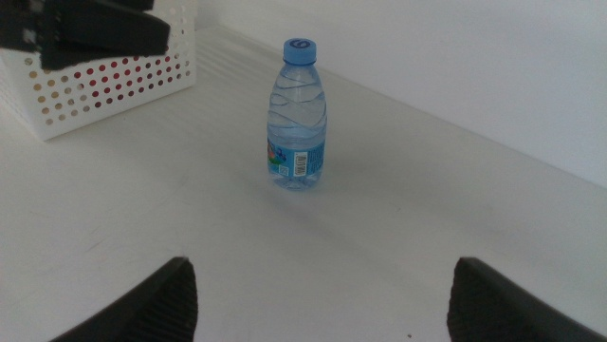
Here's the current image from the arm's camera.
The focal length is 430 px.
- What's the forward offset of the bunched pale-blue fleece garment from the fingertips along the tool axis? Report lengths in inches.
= not visible
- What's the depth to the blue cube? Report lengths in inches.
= not found
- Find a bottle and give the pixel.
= (x=298, y=120)
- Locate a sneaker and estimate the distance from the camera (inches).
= no sneaker in this image
